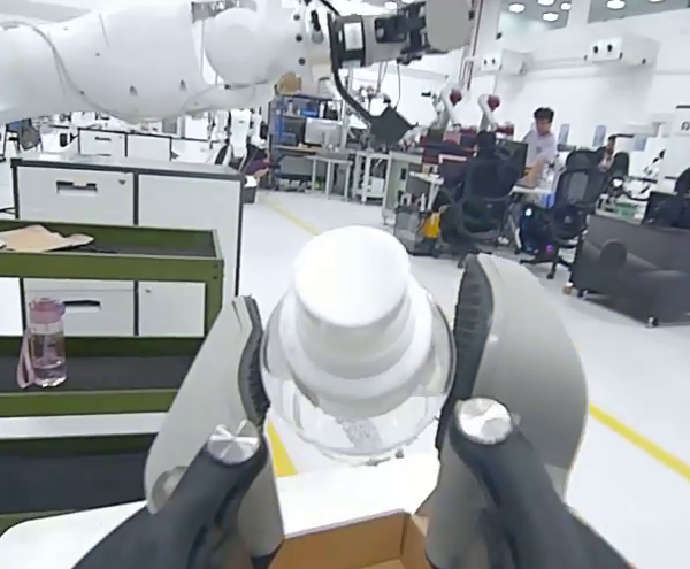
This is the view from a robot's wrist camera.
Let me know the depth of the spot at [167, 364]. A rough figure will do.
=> About 146cm.
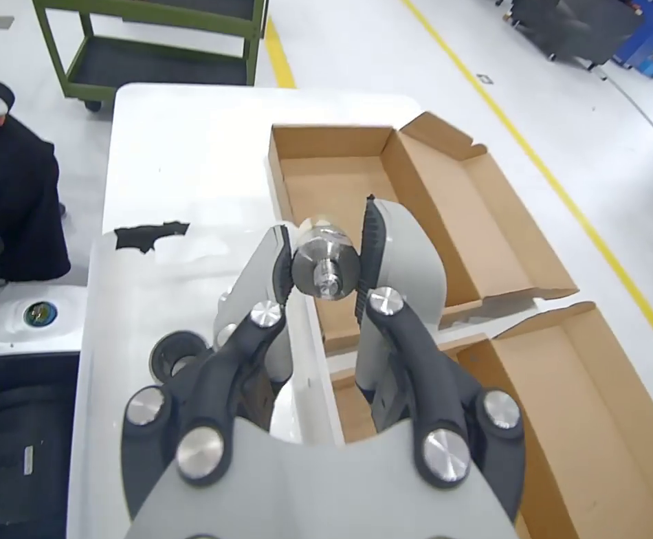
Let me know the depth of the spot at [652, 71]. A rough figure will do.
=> About 272cm.
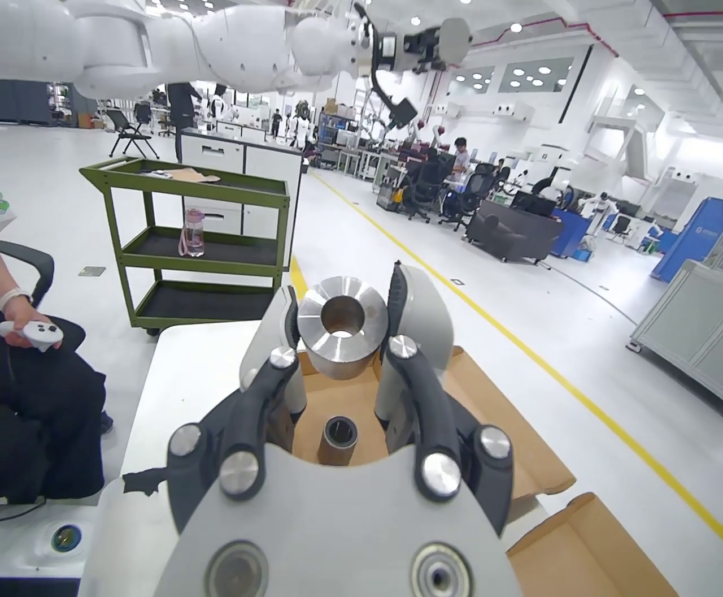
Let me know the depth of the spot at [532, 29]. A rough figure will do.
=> About 396cm.
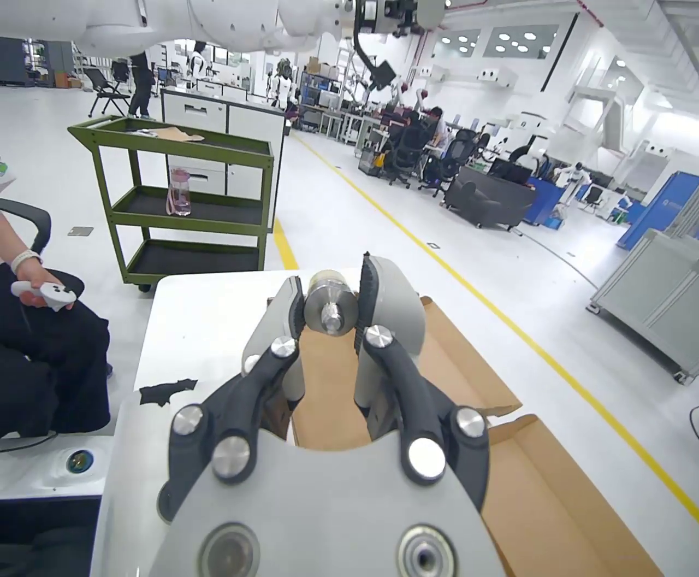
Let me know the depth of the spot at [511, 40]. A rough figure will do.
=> About 428cm.
